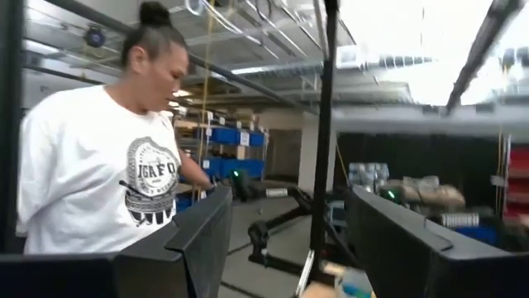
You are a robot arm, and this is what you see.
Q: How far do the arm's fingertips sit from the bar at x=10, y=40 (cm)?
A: 33.4 centimetres
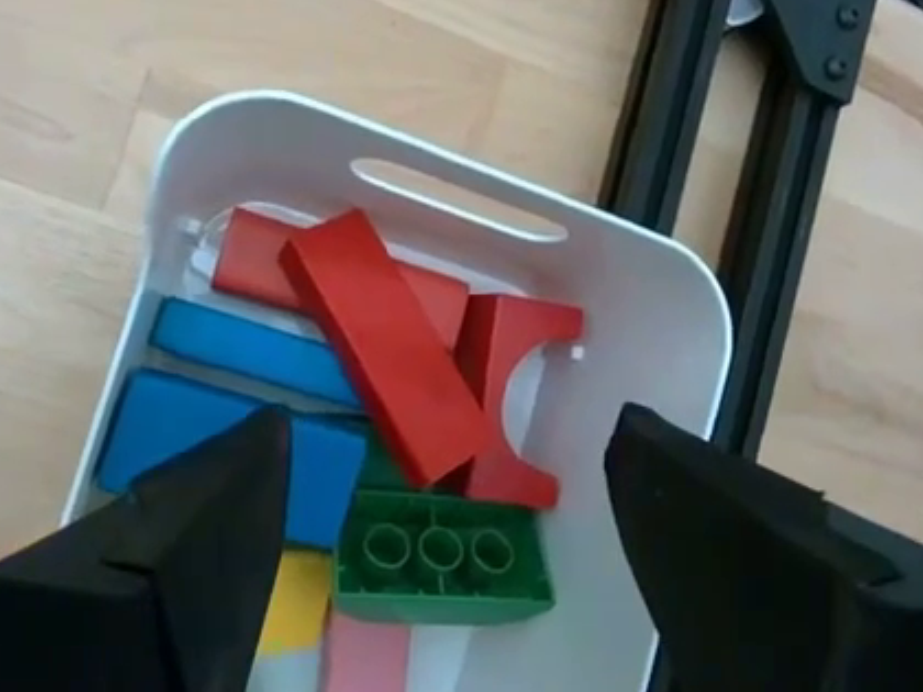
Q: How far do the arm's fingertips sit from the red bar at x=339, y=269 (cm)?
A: 9.5 centimetres
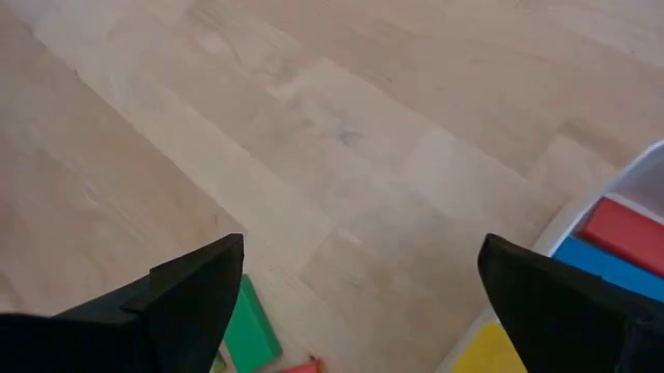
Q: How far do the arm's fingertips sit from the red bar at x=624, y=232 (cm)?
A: 15.3 centimetres
